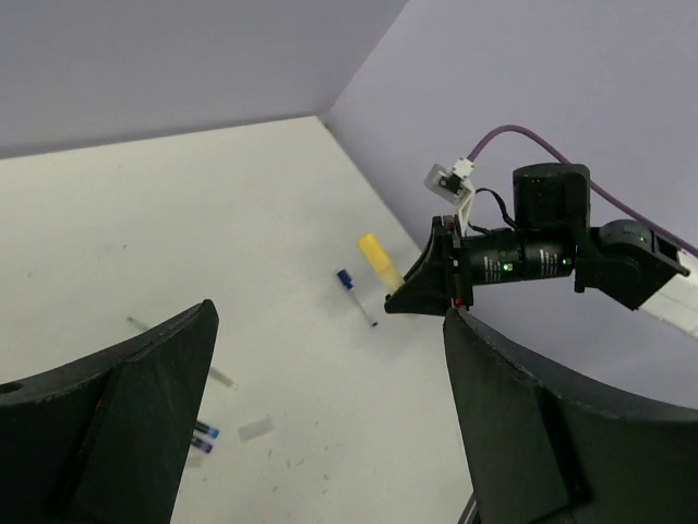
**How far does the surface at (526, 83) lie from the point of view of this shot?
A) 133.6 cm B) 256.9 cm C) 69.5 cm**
C)

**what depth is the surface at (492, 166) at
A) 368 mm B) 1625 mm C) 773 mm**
C)

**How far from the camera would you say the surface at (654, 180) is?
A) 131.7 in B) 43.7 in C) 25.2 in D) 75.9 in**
C)

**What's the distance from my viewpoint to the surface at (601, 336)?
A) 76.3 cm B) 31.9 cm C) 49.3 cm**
A)

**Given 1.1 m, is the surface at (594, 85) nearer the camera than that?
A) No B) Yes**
B)

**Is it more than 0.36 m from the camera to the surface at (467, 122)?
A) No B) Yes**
B)

